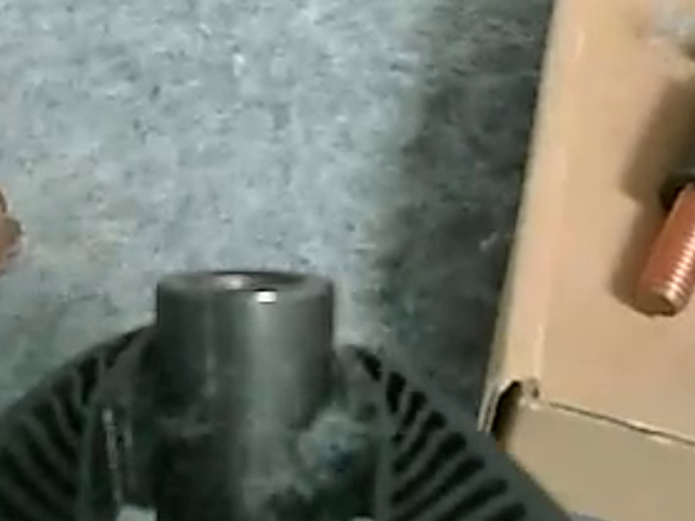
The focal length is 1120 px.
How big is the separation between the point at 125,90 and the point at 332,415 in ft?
0.463

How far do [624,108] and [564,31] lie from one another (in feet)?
0.143

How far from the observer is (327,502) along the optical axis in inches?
4.39

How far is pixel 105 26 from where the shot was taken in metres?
0.246

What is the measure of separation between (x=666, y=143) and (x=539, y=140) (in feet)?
0.193

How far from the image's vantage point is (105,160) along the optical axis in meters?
0.225

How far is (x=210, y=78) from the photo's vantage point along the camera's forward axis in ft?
0.783

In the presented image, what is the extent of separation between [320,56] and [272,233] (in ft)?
0.160

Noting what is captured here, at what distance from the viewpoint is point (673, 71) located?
0.242 m

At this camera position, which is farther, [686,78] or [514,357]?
[686,78]

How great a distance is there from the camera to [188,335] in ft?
0.355

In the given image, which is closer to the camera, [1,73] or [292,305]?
[292,305]

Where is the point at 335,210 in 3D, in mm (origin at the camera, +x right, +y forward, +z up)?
(-2, 221, 10)

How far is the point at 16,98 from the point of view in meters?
0.233

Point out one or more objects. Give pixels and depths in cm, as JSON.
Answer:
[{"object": "sleeve", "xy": [240, 477], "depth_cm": 10.8}]

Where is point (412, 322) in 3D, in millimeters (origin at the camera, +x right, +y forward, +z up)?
(12, 207, -11)

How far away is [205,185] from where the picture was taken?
0.223 meters

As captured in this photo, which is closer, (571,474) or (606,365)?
(571,474)
